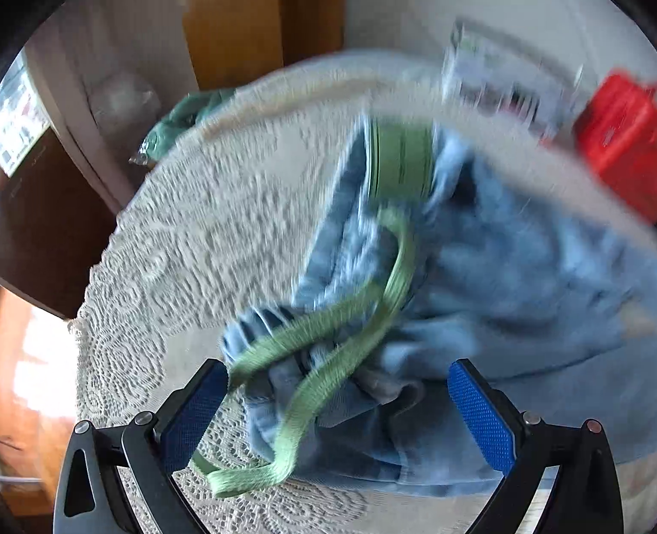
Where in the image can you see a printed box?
(508, 79)

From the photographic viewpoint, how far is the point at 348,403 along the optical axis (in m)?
0.12

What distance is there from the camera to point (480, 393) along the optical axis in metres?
0.08

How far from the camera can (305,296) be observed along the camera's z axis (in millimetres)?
183

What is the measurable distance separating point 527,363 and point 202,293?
0.832 ft

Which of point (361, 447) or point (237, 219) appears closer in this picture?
point (361, 447)

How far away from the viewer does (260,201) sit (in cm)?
22.6

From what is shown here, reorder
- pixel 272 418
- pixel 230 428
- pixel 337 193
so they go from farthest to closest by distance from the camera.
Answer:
pixel 337 193 > pixel 230 428 > pixel 272 418

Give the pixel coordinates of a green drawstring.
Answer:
(317, 373)

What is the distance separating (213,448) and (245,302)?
4.34 inches

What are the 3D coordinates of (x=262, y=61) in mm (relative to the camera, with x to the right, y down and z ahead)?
(-159, -488, 466)

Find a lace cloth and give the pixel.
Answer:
[212,224]

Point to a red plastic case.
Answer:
(622,142)

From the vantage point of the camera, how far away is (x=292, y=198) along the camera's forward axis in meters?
0.23

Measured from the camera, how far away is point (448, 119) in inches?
11.84

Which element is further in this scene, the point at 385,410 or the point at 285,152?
the point at 285,152

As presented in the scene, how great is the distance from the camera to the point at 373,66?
15.11 inches

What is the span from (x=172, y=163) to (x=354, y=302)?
0.27 meters

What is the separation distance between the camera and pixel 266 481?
98 millimetres

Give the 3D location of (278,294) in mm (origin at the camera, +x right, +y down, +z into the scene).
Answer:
(-36, 20, 188)

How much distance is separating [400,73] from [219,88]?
0.48 m

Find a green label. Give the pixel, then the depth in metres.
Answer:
(399, 160), 0.176 metres
